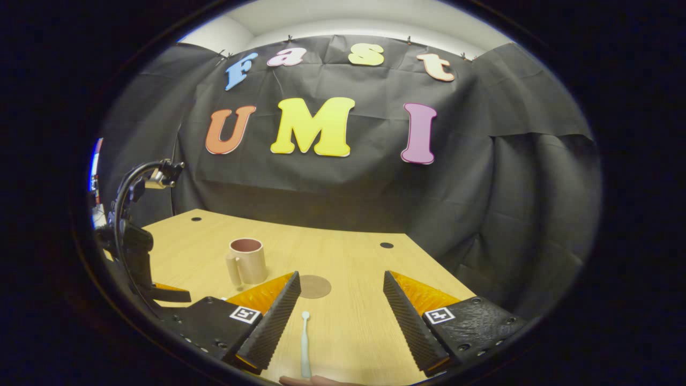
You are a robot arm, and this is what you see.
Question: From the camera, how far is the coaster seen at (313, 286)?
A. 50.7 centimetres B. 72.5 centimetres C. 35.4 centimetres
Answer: C

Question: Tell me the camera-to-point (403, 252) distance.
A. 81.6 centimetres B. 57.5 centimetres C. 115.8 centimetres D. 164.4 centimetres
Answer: B

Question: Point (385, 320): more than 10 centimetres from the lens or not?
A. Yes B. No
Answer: A

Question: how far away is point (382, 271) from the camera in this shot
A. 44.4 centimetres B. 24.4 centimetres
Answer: A

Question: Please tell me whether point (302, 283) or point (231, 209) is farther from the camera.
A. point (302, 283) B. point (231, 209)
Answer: B

